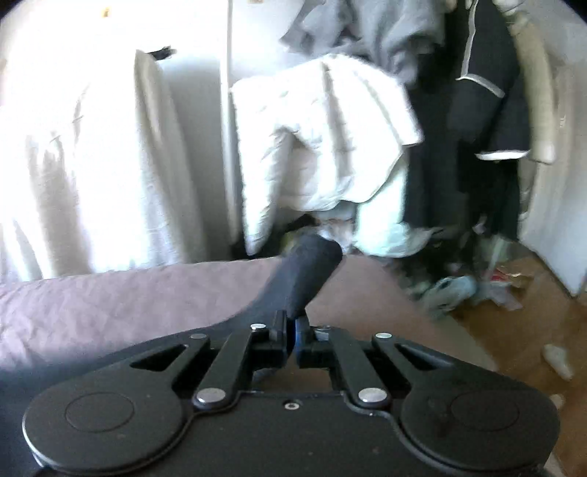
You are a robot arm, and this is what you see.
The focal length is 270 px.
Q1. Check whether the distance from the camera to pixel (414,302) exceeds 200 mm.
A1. yes

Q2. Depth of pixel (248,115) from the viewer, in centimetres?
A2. 72.3 cm

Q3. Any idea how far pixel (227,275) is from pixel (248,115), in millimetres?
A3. 483 mm

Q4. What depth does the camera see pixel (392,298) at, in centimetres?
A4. 49.2 cm

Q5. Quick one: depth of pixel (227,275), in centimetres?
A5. 54.4 cm

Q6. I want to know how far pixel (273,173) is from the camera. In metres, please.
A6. 0.788 m

